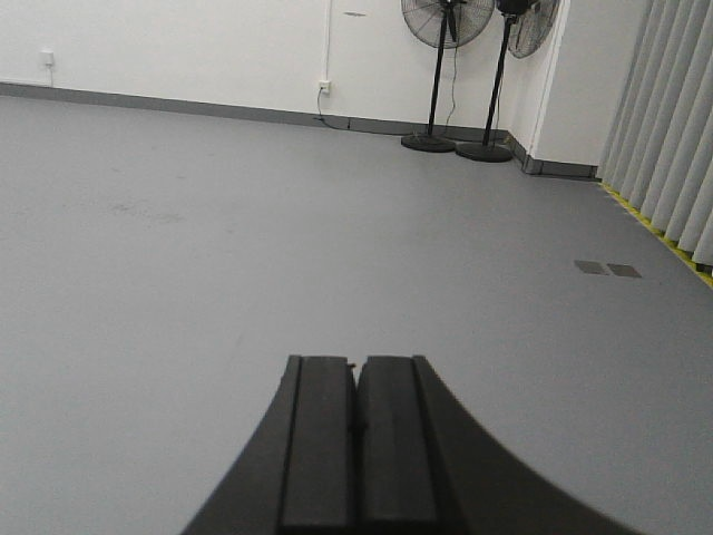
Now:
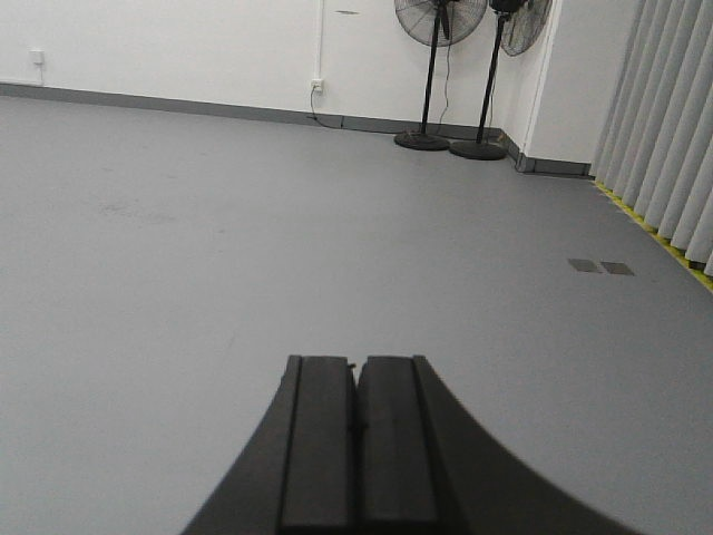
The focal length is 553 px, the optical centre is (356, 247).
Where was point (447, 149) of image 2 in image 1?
[453, 151]
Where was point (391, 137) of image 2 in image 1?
[398, 139]
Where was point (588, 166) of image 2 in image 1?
[595, 168]
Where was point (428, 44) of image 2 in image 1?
[435, 45]
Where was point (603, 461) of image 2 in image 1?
[608, 462]
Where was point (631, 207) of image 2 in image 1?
[637, 210]
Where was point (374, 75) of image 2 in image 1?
[381, 77]
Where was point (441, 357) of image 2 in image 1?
[447, 357]
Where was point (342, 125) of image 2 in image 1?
[349, 126]
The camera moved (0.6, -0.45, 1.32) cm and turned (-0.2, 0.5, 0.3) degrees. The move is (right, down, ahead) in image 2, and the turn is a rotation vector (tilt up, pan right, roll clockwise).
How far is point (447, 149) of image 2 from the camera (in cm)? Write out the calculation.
In image 1: (453, 151)
Lens distortion: small
With the camera's turn undone = (453, 151) rotated by (0.2, -0.5, -0.3) degrees = (448, 149)
Parallax in x = 448 - 447 = 1 px, too small to triangulate
Depth by eye ≈ 370.7 cm
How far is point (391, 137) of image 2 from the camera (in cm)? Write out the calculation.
In image 1: (398, 139)
Lens distortion: small
With the camera's turn undone = (398, 139) rotated by (0.2, -0.5, -0.3) degrees = (393, 137)
Parallax in x = 393 - 391 = 2 px, too small to triangulate
Depth by eye ≈ 385.6 cm
